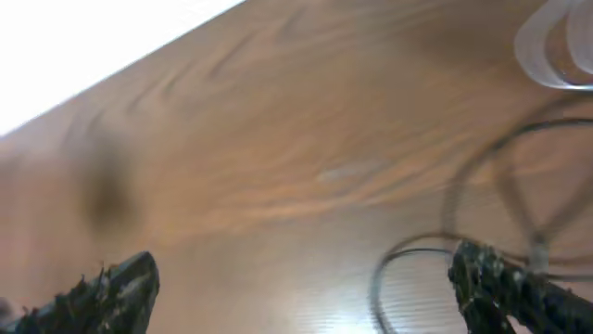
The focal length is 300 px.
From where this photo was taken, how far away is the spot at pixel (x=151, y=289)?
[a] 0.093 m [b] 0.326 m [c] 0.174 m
[a] 0.093 m
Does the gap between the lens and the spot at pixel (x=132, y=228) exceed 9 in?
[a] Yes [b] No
[a] Yes
